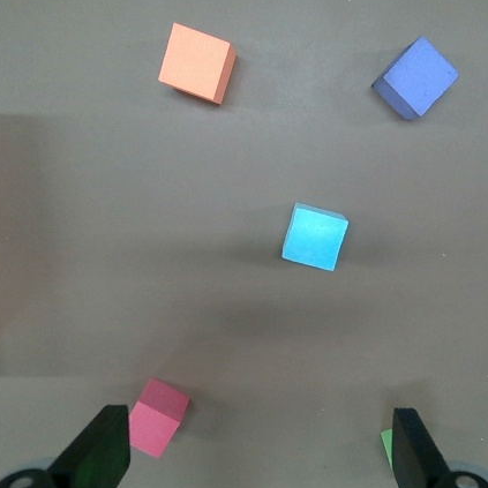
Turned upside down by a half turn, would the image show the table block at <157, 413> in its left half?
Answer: no
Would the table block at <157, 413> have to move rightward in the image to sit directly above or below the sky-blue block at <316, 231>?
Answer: yes
